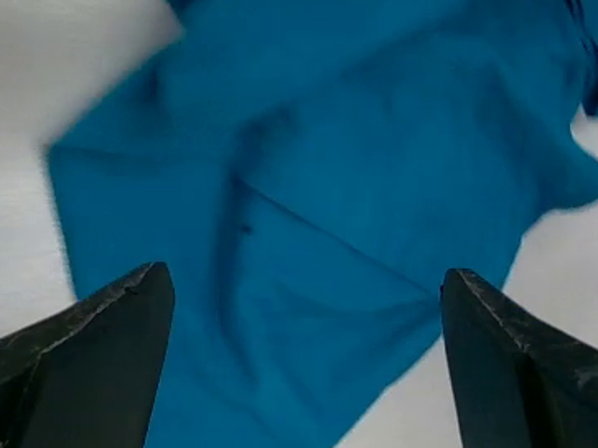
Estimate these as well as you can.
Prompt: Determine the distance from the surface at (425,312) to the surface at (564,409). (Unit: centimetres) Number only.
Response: 26.5

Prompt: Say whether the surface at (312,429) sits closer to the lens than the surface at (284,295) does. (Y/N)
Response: N

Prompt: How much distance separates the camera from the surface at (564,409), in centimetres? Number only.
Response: 7.1

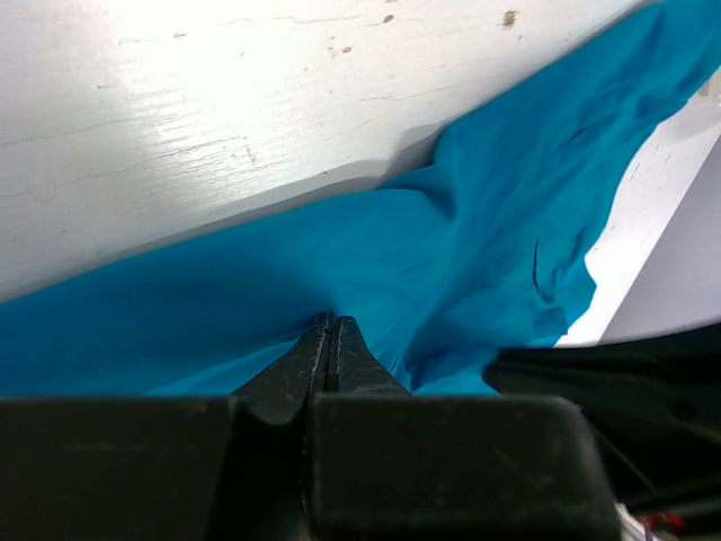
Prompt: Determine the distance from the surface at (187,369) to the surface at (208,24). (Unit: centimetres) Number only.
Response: 8.9

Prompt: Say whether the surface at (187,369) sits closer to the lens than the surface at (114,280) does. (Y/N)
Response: N

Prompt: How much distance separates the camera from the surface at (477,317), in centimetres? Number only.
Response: 24.2

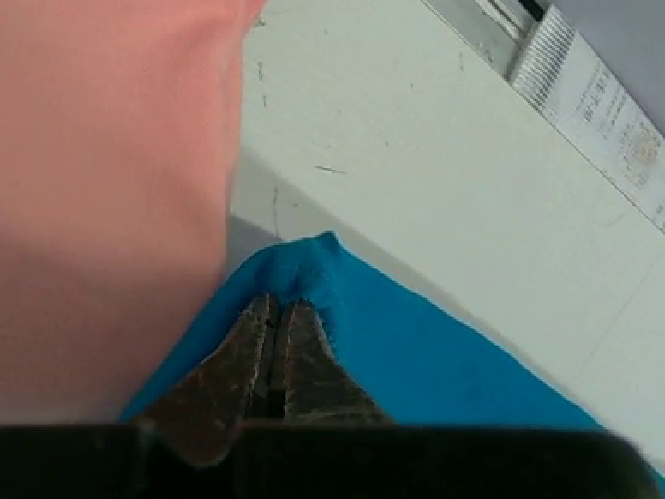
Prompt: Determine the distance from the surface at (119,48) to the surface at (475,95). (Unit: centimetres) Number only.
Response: 19.0

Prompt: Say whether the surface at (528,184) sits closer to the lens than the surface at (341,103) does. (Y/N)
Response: N

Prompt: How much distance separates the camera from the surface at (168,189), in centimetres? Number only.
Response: 15.8

